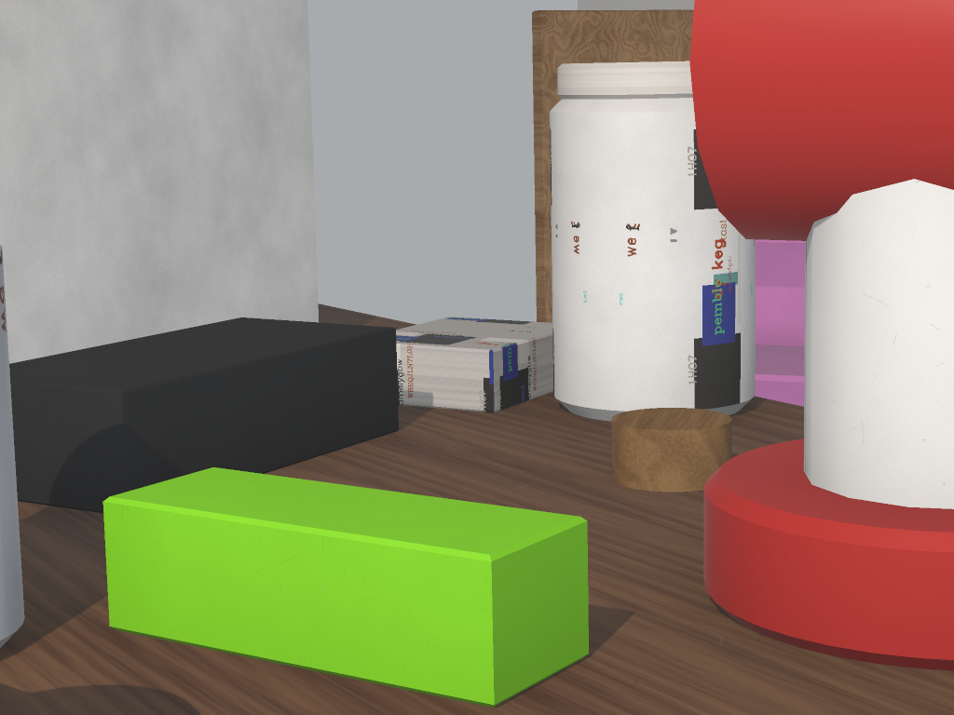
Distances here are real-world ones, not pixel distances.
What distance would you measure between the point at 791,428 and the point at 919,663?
307mm

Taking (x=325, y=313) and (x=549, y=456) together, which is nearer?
(x=549, y=456)

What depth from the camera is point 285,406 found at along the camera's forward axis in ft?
2.30

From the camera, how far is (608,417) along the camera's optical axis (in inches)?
30.69

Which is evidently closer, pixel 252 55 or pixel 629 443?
pixel 629 443

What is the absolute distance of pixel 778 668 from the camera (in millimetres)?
460

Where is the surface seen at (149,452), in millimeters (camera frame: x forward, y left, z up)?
(637, 113, -33)

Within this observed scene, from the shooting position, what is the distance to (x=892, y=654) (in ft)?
1.50

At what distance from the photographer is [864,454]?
483 mm

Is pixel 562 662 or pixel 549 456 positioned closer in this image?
pixel 562 662

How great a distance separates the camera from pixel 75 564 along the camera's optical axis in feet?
1.87

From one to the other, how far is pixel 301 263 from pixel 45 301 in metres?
0.22

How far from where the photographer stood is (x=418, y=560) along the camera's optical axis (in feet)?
1.45

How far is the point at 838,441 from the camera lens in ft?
1.61

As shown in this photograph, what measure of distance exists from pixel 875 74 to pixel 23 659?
0.26 m

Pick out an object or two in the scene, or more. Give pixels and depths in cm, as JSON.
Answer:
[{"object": "box", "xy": [474, 363], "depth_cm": 80.6}, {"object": "cylinder", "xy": [669, 448], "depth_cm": 64.8}]

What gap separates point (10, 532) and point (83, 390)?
15.7 cm

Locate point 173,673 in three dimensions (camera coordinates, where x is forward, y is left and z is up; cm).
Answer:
(46.6, 7.6, -8.0)
